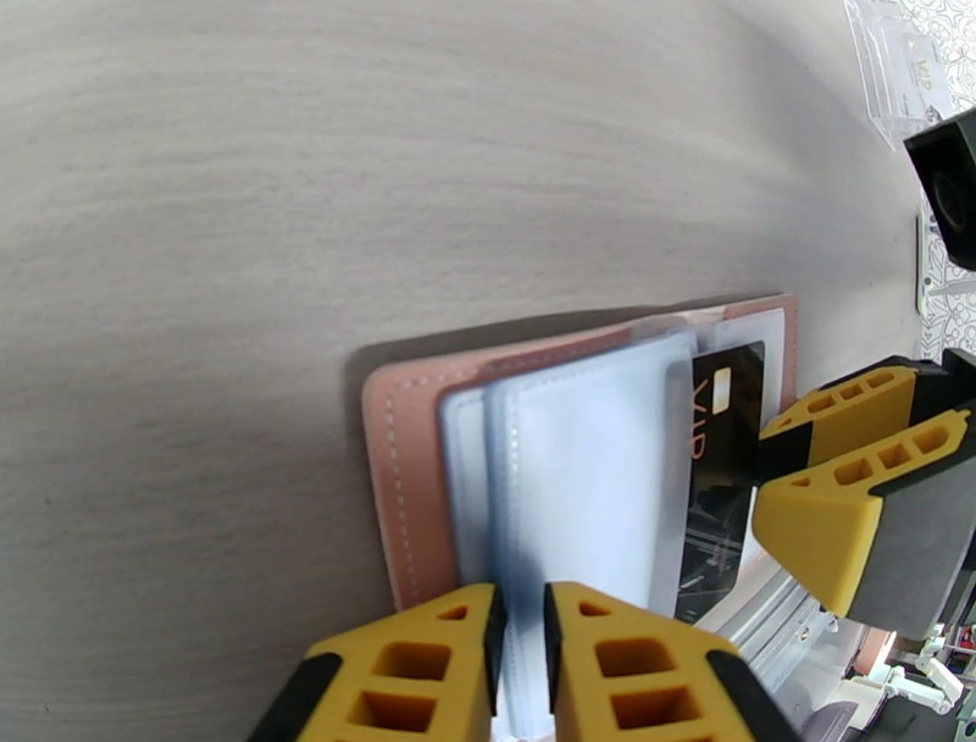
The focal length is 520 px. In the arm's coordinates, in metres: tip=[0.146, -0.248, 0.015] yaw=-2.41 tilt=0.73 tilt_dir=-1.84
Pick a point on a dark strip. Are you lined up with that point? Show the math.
Dark strip: pixel (720, 453)
Where the gripper would land if it went straight down: (517, 609)
Offset right in the picture: about 0.068 m
Offset up in the picture: about 0.020 m
Picture right, in the arm's axes = (cos(yaw), sin(yaw)) = (cos(-2.41), sin(-2.41)) = (-0.744, -0.668)
Picture up, in the arm's axes = (-sin(yaw), cos(yaw)) = (0.668, -0.744)
Move = offset right * picture right + offset up * picture up = 0.068 * (-0.744, -0.668) + 0.020 * (0.668, -0.744) = (-0.037, -0.060) m
New position = tip + move = (0.146, -0.248) + (-0.037, -0.060) = (0.109, -0.308) m
Distance to move = sqrt((-0.037)^2 + (-0.060)^2) = 0.070 m
Lined up (within 0.02 m)? 0.070 >= 0.02, so no
